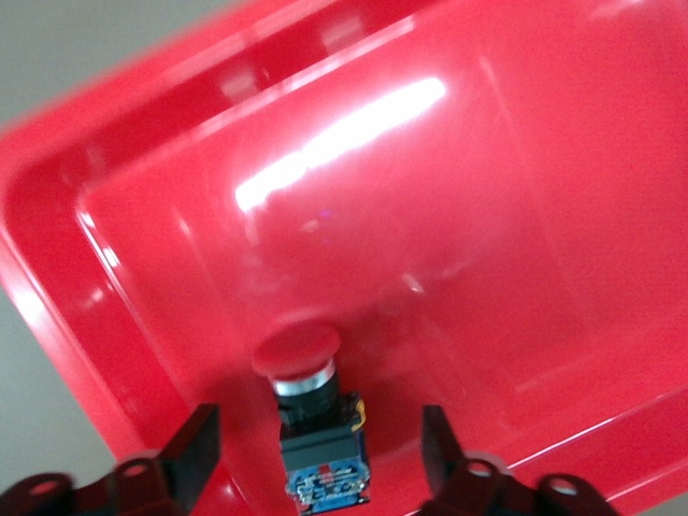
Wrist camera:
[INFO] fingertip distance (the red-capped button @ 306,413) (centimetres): 0.7
